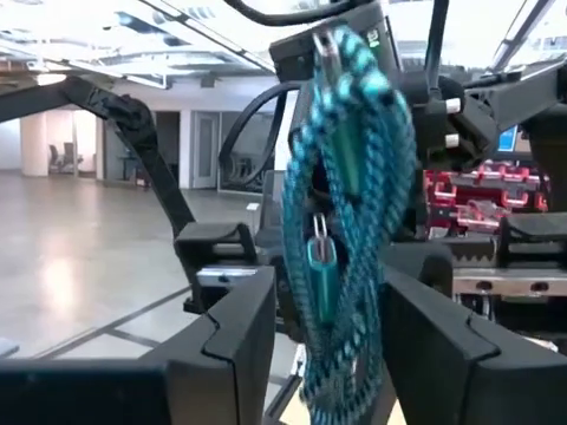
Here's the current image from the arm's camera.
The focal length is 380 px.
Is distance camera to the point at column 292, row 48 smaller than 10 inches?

yes

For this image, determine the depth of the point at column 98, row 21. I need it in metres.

Approximately 4.230 metres.

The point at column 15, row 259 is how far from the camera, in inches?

Estimated at 134.7 inches.

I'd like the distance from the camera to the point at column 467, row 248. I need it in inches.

I'd estimate 6.4 inches.

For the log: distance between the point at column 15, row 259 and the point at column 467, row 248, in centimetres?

Close to 412.7 centimetres.

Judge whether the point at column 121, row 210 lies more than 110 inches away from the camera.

yes

